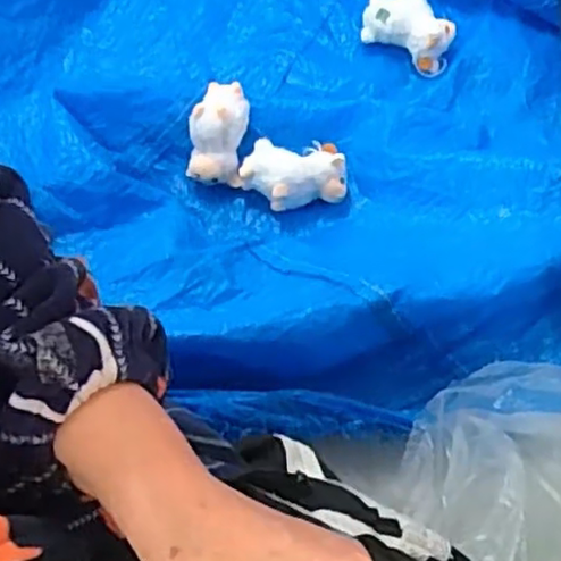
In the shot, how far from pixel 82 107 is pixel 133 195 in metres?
0.128

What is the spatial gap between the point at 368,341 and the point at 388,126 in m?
0.296

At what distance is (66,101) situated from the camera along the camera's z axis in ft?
2.790

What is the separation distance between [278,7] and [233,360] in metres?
0.535

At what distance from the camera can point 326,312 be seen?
73.8cm

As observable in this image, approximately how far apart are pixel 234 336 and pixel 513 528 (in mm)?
287

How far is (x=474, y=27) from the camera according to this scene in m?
1.030

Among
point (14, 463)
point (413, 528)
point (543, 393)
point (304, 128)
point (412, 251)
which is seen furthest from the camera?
point (304, 128)

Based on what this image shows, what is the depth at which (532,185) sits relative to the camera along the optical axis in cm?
84.6

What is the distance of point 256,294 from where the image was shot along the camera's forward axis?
0.792m

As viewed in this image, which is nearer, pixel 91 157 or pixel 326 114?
pixel 91 157

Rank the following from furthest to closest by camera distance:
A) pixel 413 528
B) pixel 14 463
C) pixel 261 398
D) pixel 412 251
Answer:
pixel 412 251
pixel 261 398
pixel 413 528
pixel 14 463

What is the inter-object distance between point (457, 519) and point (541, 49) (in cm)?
68.9

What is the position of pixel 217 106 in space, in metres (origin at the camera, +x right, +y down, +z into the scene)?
(-0.074, -0.206, 0.888)

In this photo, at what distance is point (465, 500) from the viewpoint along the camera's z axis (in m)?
0.601

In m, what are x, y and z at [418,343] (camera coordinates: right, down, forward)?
(0.152, 0.069, 0.852)

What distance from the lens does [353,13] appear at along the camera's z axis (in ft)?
3.432

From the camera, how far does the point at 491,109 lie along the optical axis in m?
1.005

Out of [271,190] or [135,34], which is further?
[135,34]

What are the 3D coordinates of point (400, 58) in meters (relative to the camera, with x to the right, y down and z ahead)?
(0.160, -0.297, 1.009)

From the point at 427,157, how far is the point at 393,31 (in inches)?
8.15

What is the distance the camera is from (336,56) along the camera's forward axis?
1.024 meters
